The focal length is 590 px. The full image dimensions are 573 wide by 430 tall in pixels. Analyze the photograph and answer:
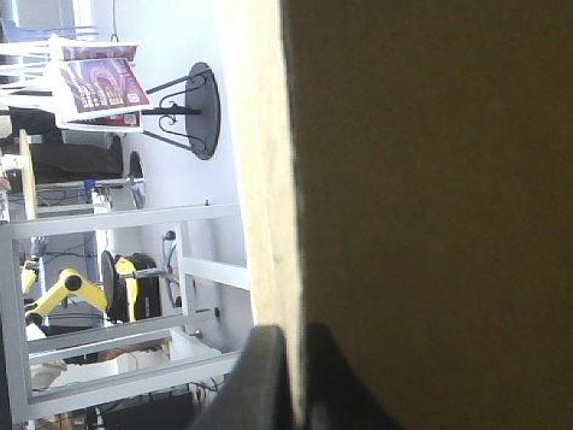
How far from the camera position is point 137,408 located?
242.4cm

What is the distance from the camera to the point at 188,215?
77.08 inches

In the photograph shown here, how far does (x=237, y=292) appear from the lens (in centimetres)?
225.6

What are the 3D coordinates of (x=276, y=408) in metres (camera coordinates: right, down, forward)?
(-0.002, 0.029, 0.089)

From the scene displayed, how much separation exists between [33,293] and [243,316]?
72.25 inches

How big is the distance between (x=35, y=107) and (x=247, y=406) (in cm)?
253.3

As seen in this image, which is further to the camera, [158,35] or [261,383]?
[158,35]

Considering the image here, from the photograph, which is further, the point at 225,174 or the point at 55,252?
the point at 55,252

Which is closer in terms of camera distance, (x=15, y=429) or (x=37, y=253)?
(x=15, y=429)

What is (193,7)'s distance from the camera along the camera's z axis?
2.218 m

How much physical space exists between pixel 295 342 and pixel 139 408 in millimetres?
2515

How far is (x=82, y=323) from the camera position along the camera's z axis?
10.951 ft

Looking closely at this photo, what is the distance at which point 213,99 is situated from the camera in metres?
2.146

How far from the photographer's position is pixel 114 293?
10.230ft

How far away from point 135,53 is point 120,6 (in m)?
1.097

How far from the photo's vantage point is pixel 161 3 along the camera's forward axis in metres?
2.525

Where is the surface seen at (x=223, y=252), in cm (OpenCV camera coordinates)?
(-25.0, 14.8, 234.8)
